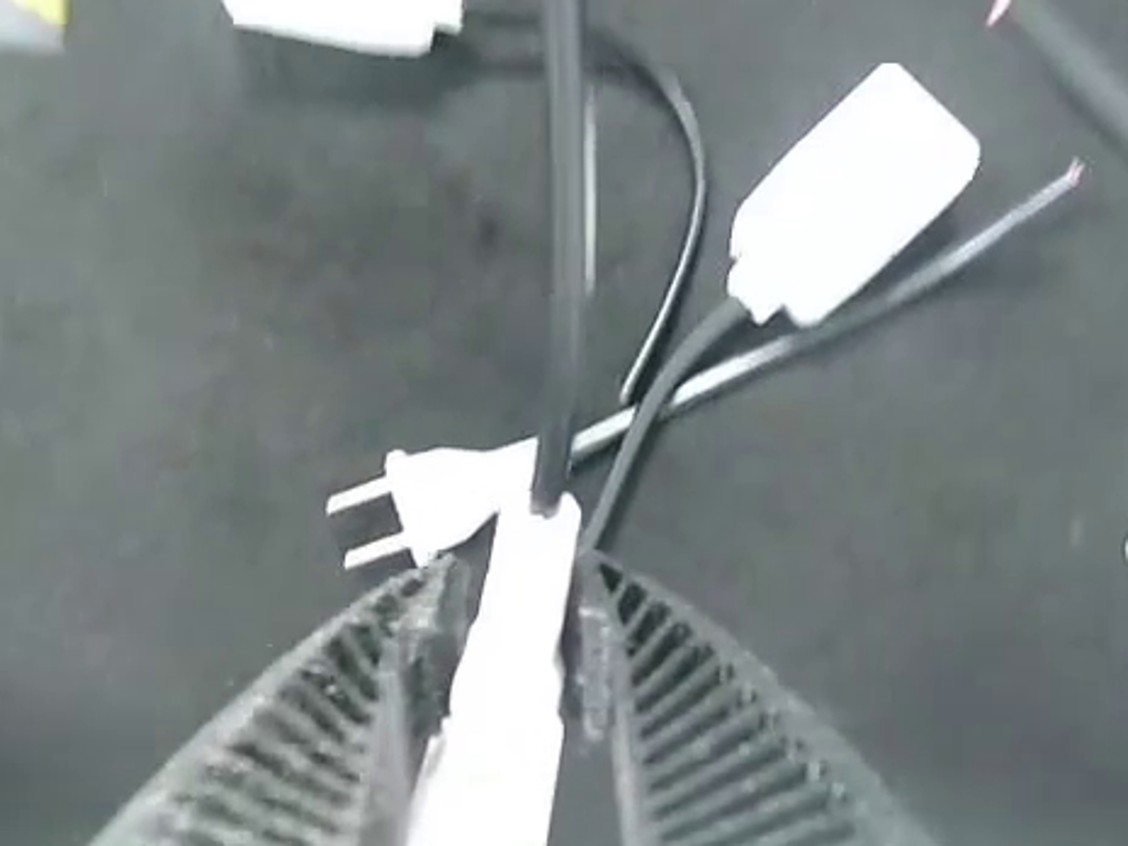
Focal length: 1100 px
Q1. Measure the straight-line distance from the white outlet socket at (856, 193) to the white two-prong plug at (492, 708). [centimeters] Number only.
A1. 16.1

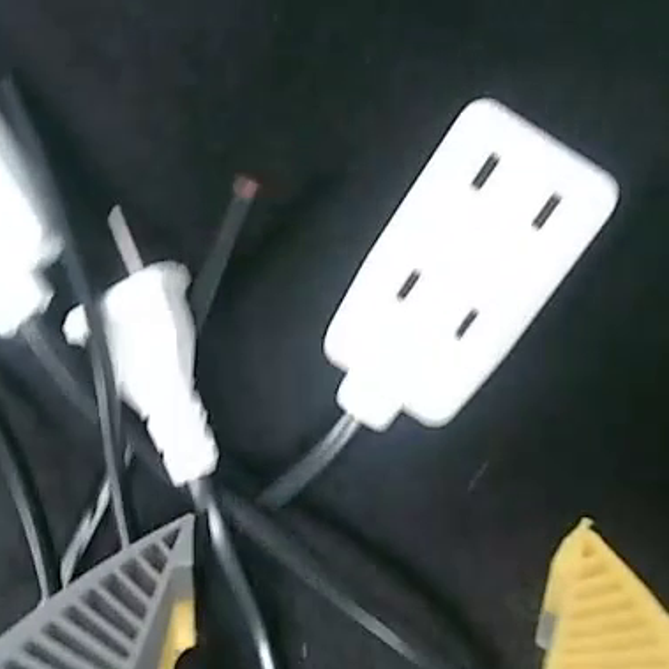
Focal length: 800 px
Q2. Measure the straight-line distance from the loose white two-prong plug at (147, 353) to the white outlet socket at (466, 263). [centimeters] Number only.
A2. 5.9

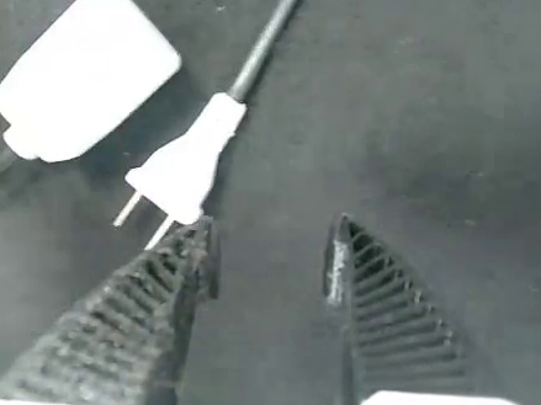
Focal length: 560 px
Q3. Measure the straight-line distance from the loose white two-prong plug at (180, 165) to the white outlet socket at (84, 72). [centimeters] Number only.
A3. 3.8

